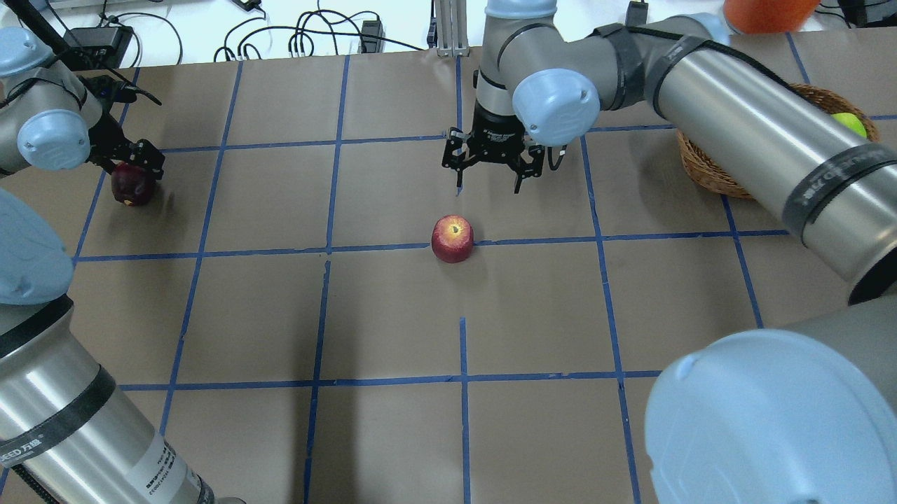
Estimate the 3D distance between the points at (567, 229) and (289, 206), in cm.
52.7
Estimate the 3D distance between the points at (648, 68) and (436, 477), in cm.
61.0
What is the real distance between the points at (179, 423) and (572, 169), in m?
0.809
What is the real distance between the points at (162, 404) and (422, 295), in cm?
45.7
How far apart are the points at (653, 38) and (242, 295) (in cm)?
74.4
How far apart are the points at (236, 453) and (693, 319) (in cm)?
75.8
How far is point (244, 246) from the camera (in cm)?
90.8
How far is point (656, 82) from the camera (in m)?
0.469
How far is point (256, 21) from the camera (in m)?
1.274
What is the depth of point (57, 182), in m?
0.991
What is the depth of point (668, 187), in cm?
90.8
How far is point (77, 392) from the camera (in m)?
0.393
